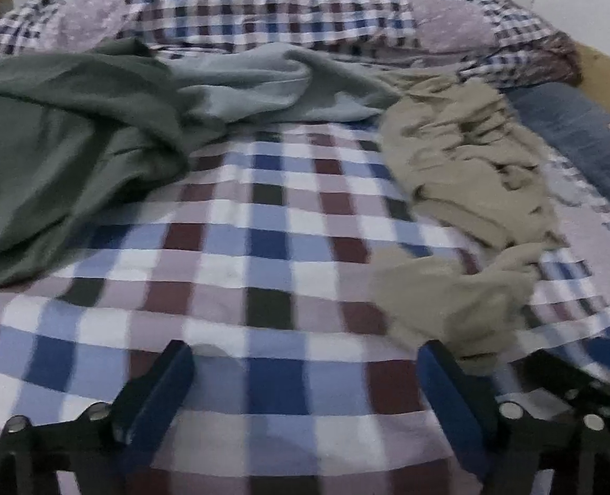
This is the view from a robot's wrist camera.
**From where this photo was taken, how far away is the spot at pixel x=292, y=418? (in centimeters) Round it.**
12 cm

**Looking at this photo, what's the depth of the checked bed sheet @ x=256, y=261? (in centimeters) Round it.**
18 cm

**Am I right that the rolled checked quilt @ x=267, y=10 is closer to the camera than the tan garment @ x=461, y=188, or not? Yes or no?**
no

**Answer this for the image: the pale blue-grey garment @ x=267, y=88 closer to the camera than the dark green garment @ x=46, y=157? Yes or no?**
no

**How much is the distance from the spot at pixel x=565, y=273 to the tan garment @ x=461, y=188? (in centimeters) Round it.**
15 cm

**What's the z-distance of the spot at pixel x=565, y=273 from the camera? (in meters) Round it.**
0.26 m

